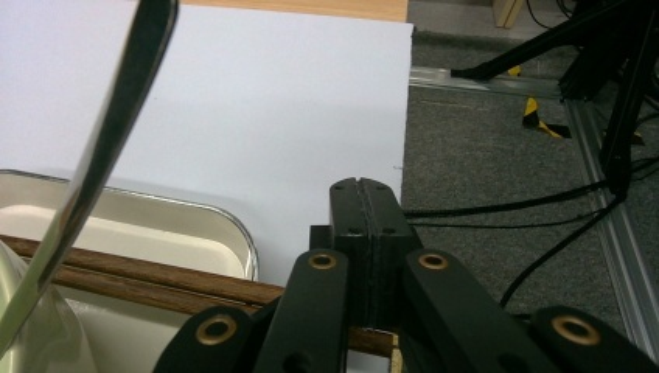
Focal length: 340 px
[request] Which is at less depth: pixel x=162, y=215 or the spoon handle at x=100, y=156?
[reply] spoon handle at x=100, y=156
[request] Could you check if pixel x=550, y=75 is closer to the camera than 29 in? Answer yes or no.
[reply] no
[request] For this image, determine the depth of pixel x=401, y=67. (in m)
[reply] 0.203
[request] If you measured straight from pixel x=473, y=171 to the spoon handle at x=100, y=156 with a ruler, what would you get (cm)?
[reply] 95.0
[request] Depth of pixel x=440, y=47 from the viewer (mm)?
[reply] 1165
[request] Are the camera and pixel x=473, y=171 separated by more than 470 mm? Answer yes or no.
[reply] yes
